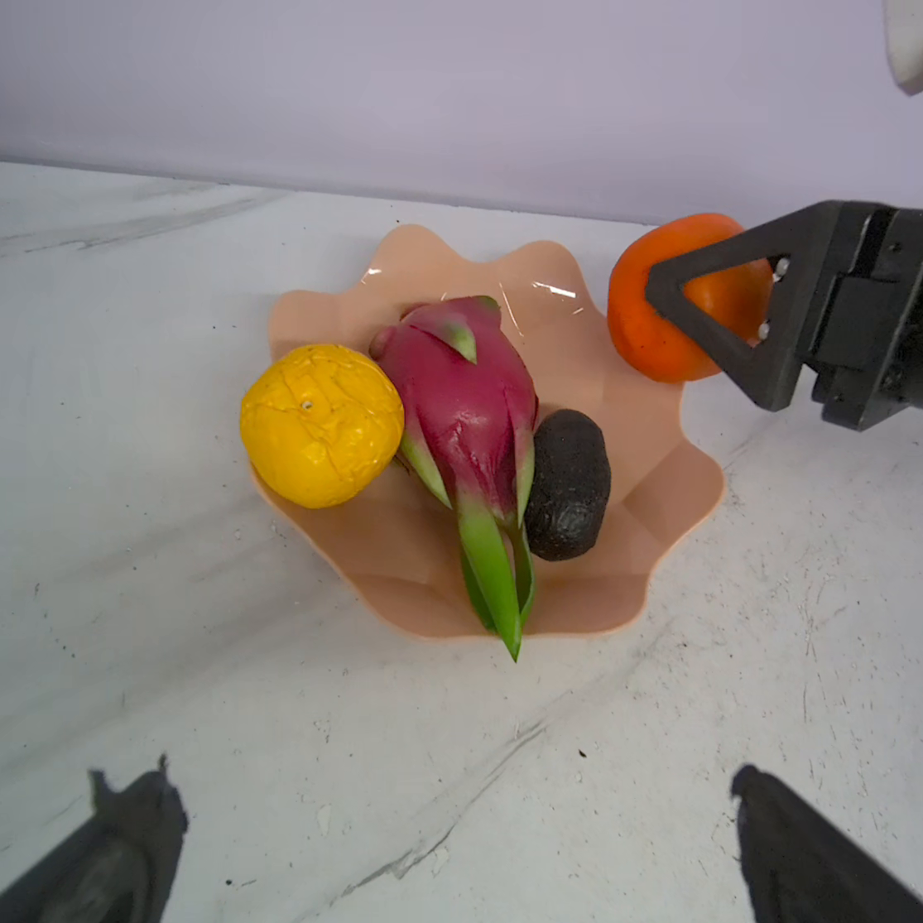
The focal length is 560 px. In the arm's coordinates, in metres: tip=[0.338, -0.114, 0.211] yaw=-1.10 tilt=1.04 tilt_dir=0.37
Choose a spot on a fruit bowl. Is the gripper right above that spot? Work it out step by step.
Fruit bowl: pixel (386, 536)
Spot straight below the gripper: (390, 850)
Gap right in the picture ≈ -0.013 m
Gap up in the picture ≈ 0.133 m
Picture right, in the arm's axes = (cos(yaw), sin(yaw)) = (cos(-1.10), sin(-1.10)) = (0.454, -0.891)
Picture up, in the arm's axes = (-sin(yaw), cos(yaw)) = (0.891, 0.454)
Move = gap right * picture right + gap up * picture up = -0.013 * (0.454, -0.891) + 0.133 * (0.891, 0.454) = (0.113, 0.072) m
Target = tip + move = (0.338, -0.114) + (0.113, 0.072) = (0.451, -0.042) m
Distance to move = sqrt(0.113^2 + 0.072^2) = 0.134 m
Lined up (within 0.02 m)? 0.134 >= 0.02, so no
